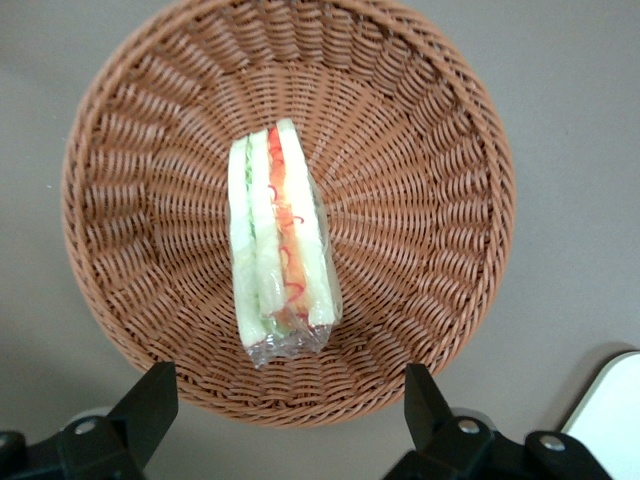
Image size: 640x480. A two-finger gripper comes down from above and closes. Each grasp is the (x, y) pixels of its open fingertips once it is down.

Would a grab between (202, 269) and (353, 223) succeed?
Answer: Yes

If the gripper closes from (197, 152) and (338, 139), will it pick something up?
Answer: No

